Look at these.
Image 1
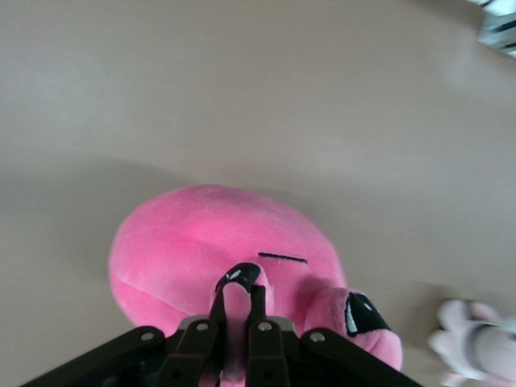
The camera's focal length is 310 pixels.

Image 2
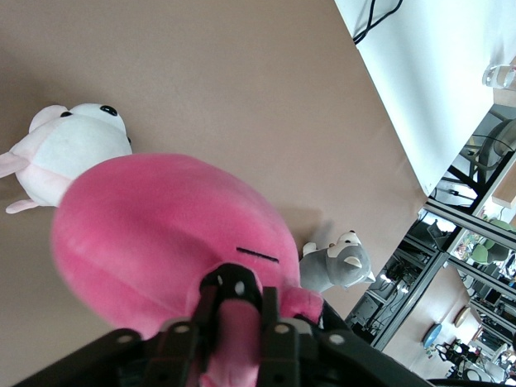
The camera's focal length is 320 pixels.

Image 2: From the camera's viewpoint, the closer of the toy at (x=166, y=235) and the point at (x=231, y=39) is the toy at (x=166, y=235).
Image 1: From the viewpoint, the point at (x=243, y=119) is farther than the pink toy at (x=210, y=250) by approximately 0.205 meters.
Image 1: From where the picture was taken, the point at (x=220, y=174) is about 0.403 meters away.
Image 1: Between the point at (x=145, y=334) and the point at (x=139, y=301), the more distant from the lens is the point at (x=139, y=301).
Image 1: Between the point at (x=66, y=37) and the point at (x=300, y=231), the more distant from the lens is the point at (x=66, y=37).
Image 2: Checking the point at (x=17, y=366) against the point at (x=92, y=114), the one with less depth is the point at (x=92, y=114).
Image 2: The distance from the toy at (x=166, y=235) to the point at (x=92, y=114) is 0.202 meters.
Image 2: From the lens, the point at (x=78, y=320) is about 0.509 meters away.
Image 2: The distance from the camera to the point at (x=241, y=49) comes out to 0.504 meters.
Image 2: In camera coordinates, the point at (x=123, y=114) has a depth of 0.440 meters.
